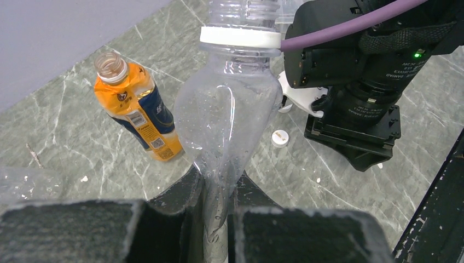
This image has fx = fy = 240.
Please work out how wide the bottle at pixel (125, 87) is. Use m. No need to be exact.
0.06 m
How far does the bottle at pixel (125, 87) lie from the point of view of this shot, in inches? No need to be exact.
10 in
